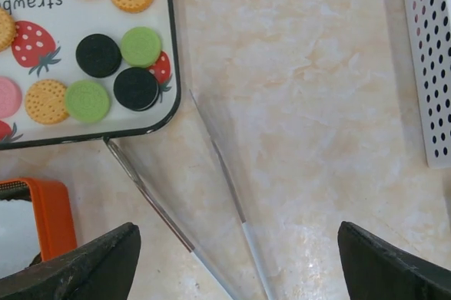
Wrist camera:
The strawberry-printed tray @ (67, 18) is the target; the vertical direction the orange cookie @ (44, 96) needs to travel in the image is up.
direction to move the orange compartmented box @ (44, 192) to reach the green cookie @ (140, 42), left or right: right
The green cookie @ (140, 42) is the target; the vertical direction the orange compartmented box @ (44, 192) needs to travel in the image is up.
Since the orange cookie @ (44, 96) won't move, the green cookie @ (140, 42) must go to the left in the image to meet it.
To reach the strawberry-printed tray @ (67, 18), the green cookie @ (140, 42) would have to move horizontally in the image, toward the left.
